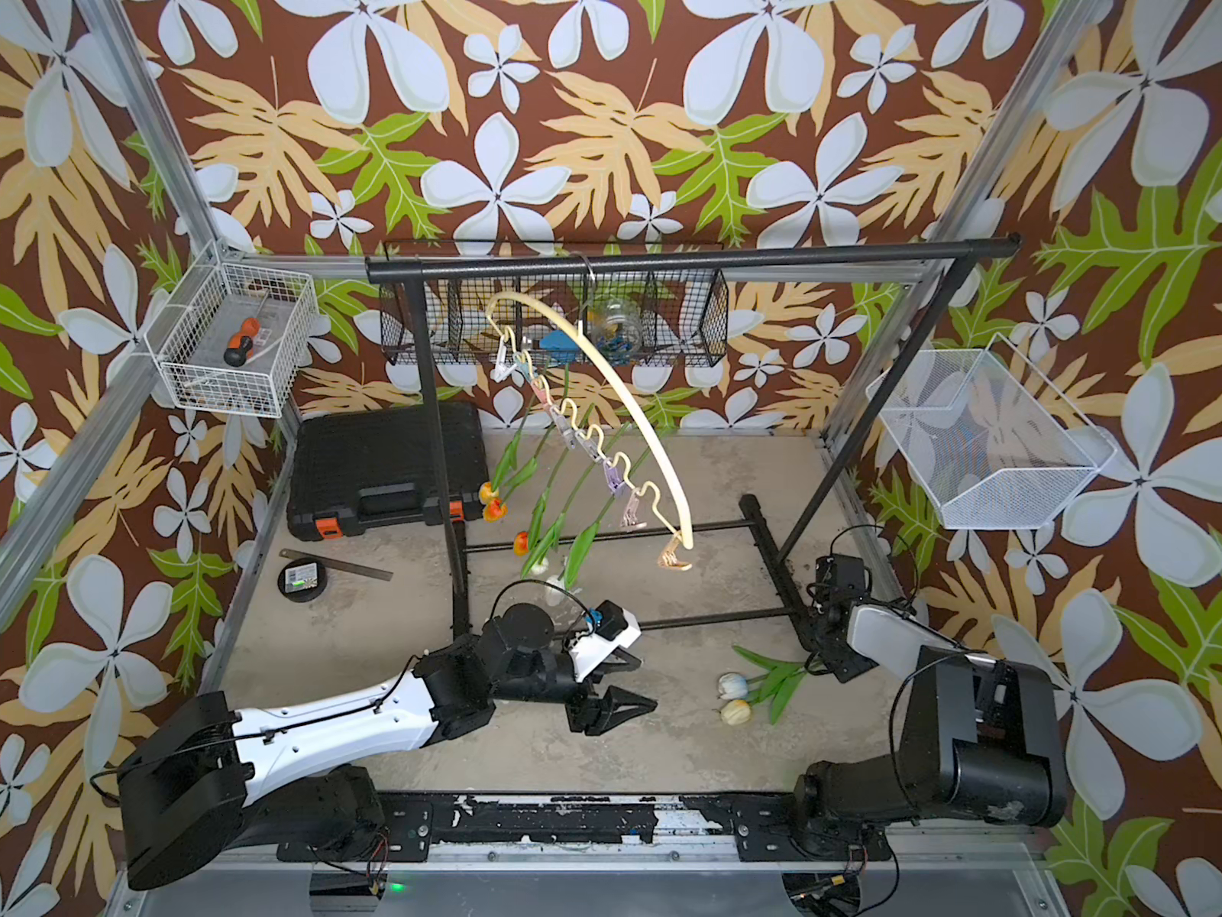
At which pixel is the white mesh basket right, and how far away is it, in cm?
(990, 445), 83.0 cm
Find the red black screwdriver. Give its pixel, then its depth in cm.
(238, 351), 81.0 cm
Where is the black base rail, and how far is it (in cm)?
(484, 826), 76.8 cm
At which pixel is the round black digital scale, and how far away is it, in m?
(301, 581), 0.977 m
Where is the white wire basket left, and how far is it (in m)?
(231, 340), 0.818 m
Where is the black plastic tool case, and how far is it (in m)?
(359, 467), 1.068 m
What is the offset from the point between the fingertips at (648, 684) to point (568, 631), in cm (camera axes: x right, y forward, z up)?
-10.1, -6.7, 8.2
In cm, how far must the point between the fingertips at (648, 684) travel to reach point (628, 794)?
22.0
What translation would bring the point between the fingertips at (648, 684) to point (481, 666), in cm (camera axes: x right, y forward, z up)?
-19.4, -9.4, 5.1
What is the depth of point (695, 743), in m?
0.835
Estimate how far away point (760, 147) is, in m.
0.823
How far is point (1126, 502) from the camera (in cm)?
62.8
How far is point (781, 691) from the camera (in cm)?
86.7
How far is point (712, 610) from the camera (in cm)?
96.9
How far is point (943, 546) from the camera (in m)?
0.921
